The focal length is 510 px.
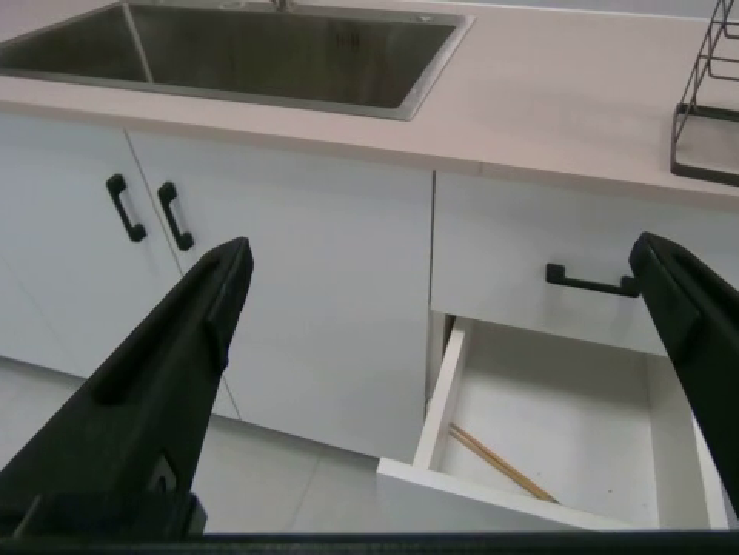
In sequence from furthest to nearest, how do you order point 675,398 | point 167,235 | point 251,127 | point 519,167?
point 167,235 > point 675,398 > point 251,127 > point 519,167

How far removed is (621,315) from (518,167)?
0.23 m

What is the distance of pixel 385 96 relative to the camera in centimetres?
91.0

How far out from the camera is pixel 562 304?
582mm

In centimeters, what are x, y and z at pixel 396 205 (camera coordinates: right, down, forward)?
(3.1, -8.0, 56.8)

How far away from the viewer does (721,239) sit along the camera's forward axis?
1.548 ft

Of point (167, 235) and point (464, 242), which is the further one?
point (167, 235)

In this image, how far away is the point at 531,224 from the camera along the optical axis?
529 mm

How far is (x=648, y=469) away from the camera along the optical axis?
0.66 metres

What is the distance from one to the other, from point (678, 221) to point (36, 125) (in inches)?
29.89

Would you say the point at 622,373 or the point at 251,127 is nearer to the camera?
the point at 251,127

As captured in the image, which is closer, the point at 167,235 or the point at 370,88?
the point at 167,235

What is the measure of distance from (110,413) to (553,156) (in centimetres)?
48.9

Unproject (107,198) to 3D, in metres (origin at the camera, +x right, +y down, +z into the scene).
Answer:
(-0.354, -0.107, 0.715)

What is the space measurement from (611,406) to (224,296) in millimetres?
754

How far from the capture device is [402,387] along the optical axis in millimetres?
773

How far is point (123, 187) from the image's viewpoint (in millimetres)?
681

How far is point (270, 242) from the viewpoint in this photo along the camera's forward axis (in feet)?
2.19

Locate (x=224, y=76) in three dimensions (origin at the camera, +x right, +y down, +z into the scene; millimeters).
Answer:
(-280, -389, 1009)

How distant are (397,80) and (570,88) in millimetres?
351

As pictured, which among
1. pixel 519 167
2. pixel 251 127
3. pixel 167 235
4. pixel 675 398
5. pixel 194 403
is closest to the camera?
pixel 194 403

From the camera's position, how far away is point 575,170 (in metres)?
0.47

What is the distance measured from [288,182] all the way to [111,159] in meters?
0.24
